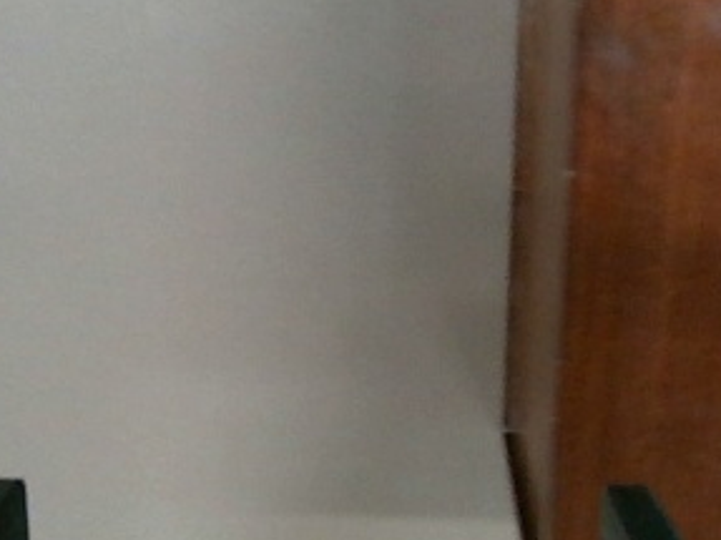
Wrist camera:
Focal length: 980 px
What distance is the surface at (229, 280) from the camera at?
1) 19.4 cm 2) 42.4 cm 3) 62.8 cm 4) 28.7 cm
3) 62.8 cm
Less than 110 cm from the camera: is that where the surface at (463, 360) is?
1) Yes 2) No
1) Yes
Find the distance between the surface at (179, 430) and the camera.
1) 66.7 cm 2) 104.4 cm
1) 66.7 cm
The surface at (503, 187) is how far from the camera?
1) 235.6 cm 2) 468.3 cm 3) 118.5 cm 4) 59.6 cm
4) 59.6 cm
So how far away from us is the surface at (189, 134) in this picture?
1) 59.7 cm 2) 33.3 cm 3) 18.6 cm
1) 59.7 cm
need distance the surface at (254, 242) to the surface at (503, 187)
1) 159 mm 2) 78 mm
1) 159 mm
